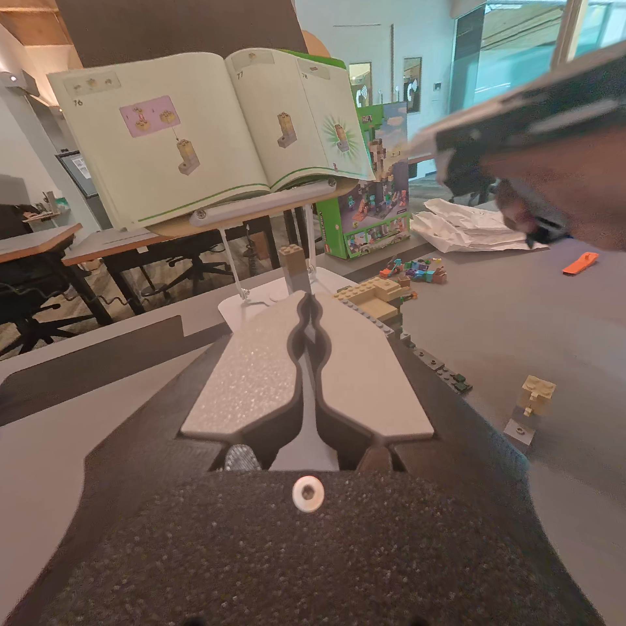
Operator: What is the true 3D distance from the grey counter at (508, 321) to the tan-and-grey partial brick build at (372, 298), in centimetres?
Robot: Straight line: 19.7 cm.
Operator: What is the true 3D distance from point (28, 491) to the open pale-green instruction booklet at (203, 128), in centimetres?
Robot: Straight line: 41.5 cm.
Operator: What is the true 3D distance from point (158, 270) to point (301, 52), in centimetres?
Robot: Straight line: 331.8 cm.
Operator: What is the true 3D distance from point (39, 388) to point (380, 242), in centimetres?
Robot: Straight line: 63.4 cm.
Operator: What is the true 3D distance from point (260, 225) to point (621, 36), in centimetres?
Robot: Straight line: 748.6 cm.
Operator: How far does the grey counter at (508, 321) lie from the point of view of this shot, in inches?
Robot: About 12.7 in.
